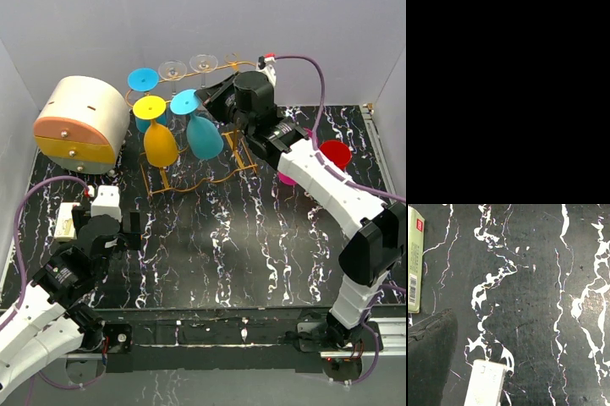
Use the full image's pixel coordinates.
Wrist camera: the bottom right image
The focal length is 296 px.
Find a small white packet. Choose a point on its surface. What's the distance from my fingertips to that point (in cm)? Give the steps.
Where the fingertips would meet: pixel (544, 317), depth ~ 14.9 cm
Small white packet: pixel (484, 392), depth ~ 28.2 cm
Ahead = object depth - fingertip depth = 28.2 - 14.9 = 13.3 cm
Right of the fingertips ~ -6.0 cm
Down from the fingertips ~ 8.8 cm
Total distance = sqrt(ahead**2 + right**2 + down**2) = sqrt(13.3**2 + (-6.0)**2 + 8.8**2) = 17.0 cm
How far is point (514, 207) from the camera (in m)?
0.341
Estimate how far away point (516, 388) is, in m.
0.296
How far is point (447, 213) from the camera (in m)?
0.345
